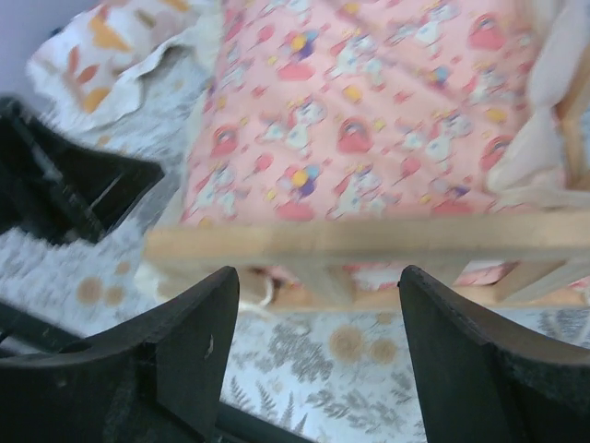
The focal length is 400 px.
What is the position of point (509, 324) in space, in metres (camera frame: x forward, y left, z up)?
(0.087, -0.049, -0.023)

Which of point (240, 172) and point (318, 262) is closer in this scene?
point (318, 262)

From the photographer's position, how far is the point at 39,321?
566 mm

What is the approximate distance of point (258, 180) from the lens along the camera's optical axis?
0.347 meters

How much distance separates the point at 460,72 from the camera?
346mm

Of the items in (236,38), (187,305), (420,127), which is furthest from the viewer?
(236,38)

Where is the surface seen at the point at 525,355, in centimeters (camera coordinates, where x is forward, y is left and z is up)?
(6.2, -3.8, -2.2)

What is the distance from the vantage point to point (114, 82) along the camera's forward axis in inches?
24.95

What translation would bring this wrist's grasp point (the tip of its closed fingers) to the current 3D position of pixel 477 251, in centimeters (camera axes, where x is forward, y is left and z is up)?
(2.3, -7.3, 0.7)

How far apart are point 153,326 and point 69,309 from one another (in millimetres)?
550

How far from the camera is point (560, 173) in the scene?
323 millimetres

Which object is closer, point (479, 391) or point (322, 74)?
point (479, 391)

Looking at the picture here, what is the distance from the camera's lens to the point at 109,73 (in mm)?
628

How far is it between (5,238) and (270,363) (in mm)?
459

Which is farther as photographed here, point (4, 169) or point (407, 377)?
point (407, 377)

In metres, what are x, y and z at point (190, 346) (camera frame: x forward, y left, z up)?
(0.096, 0.025, -0.030)

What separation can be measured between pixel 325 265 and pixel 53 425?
15.3cm

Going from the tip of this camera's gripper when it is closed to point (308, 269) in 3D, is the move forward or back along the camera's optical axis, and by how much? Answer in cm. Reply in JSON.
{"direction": "forward", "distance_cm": 6.5}

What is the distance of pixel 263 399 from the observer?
0.457 meters

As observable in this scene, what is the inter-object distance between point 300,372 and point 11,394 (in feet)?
1.441

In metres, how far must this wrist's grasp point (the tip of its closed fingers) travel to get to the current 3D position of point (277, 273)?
0.200

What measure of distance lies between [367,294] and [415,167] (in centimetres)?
11.6

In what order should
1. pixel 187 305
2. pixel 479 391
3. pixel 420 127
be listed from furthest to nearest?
pixel 420 127 > pixel 187 305 > pixel 479 391

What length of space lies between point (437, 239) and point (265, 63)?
253 mm

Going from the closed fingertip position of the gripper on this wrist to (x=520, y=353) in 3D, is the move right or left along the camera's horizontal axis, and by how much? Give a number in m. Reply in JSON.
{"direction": "right", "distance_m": 0.029}

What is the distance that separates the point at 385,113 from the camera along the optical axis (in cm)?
34.1

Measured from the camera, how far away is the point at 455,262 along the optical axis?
0.604 ft
